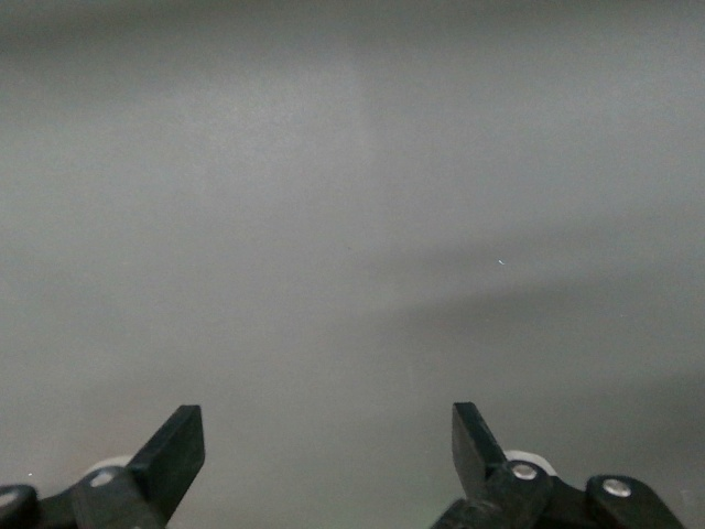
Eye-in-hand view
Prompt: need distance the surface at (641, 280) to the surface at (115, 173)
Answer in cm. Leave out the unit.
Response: 67.4

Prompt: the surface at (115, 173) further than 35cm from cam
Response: Yes.

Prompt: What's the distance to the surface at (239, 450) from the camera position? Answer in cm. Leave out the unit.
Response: 60.5

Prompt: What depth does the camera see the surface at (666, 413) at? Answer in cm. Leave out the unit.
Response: 58.1

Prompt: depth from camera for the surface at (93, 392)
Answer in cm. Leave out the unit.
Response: 58.9

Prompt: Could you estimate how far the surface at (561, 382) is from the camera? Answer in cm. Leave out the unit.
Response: 57.4

